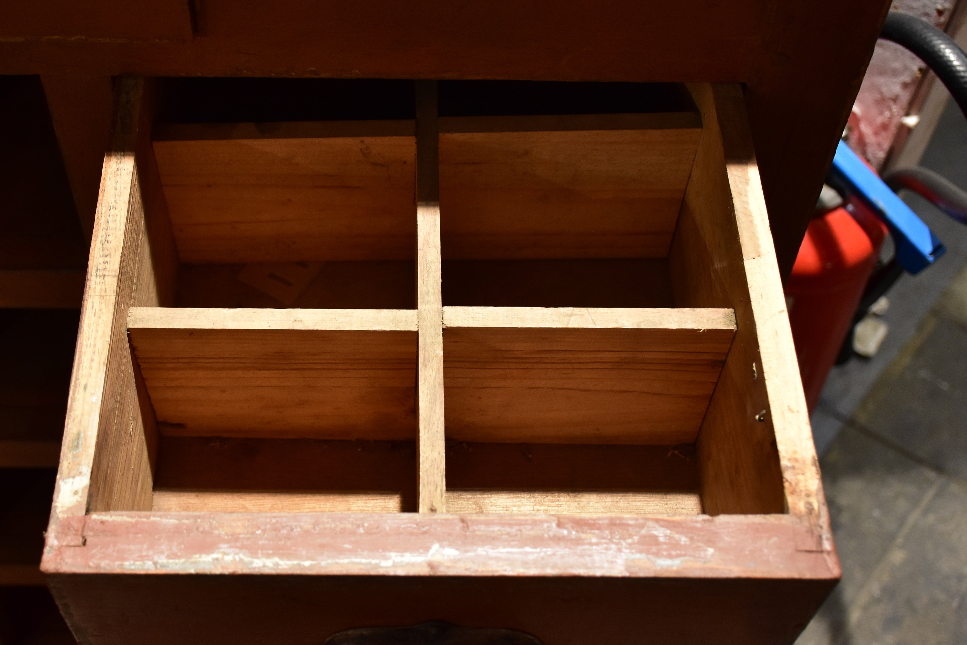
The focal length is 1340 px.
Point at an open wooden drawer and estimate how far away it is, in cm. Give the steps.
Position in the image: (439, 412)
Endpoints: (72, 406), (806, 418)
Span in the image = sqrt((806 - 72)**2 + (418 - 406)**2) = 734 px
Real span ~ 35.0 cm
Distance = focal length * real span / span in the image = 1340 * 35.0 / 734 = 63.9 cm
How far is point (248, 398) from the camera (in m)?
0.683
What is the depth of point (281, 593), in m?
0.543
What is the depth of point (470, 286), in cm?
74.9
